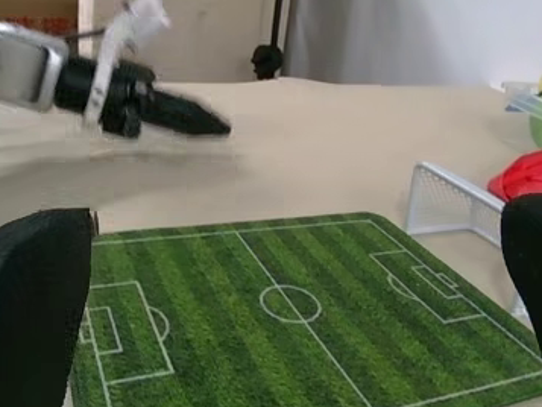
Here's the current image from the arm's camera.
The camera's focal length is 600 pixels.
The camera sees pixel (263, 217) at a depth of 42.3 cm.
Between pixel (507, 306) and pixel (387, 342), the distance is 9.2 cm.
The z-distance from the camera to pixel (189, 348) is 28.1 cm.
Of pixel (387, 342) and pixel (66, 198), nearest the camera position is pixel (387, 342).
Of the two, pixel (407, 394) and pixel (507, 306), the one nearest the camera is pixel (407, 394).
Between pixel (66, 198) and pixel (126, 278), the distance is 11.7 cm.
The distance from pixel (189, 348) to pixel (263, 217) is 15.6 cm.
